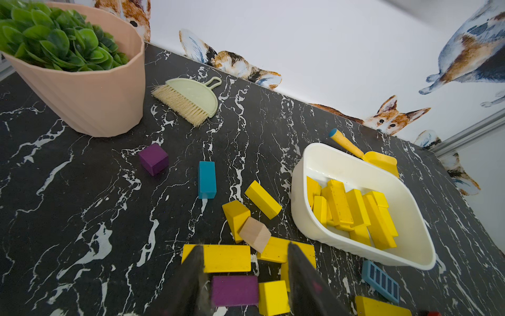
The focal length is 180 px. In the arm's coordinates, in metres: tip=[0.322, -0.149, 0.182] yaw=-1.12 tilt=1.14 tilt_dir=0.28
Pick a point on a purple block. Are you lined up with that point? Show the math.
Purple block: at (235, 290)
Spot straight below the gripper: (199, 277)
Gap right in the picture ≈ 0.043 m
Gap up in the picture ≈ -0.012 m
Picture right, in the arm's axes = (cos(yaw), sin(yaw)) = (cos(-1.12), sin(-1.12)) = (0.436, -0.900)
Picture up, in the arm's axes = (-sin(yaw), cos(yaw)) = (0.900, 0.436)
Move = gap right × picture right + gap up × picture up = 0.043 × (0.436, -0.900) + (-0.012) × (0.900, 0.436) = (0.008, -0.044) m
Goal = tip + move = (0.322, -0.149) + (0.008, -0.044) = (0.330, -0.193) m
Length of the move = √(0.008² + (-0.044)²) = 0.045 m
Lined up (within 0.02 m)? 0.045 ≥ 0.02, so no
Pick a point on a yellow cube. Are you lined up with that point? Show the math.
Yellow cube: at (274, 303)
Spot straight below the gripper: (199, 277)
Gap right in the picture ≈ 0.086 m
Gap up in the picture ≈ -0.024 m
Picture right, in the arm's axes = (cos(yaw), sin(yaw)) = (cos(-1.12), sin(-1.12)) = (0.436, -0.900)
Picture up, in the arm's axes = (-sin(yaw), cos(yaw)) = (0.900, 0.436)
Move = gap right × picture right + gap up × picture up = 0.086 × (0.436, -0.900) + (-0.024) × (0.900, 0.436) = (0.016, -0.088) m
Goal = tip + move = (0.322, -0.149) + (0.016, -0.088) = (0.338, -0.237) m
Length of the move = √(0.016² + (-0.088)²) = 0.089 m
Lined up (within 0.02 m)? 0.089 ≥ 0.02, so no
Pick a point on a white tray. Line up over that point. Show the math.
White tray: at (325, 163)
Spot straight below the gripper: (199, 277)
Gap right in the picture ≈ 0.218 m
Gap up in the picture ≈ 0.184 m
Picture right, in the arm's axes = (cos(yaw), sin(yaw)) = (cos(-1.12), sin(-1.12)) = (0.436, -0.900)
Picture up, in the arm's axes = (-sin(yaw), cos(yaw)) = (0.900, 0.436)
Move = gap right × picture right + gap up × picture up = 0.218 × (0.436, -0.900) + 0.184 × (0.900, 0.436) = (0.261, -0.116) m
Goal = tip + move = (0.322, -0.149) + (0.261, -0.116) = (0.583, -0.265) m
Length of the move = √(0.261² + (-0.116)²) = 0.286 m
Lined up before moving (within 0.02 m)? 0.286 ≥ 0.02, so no
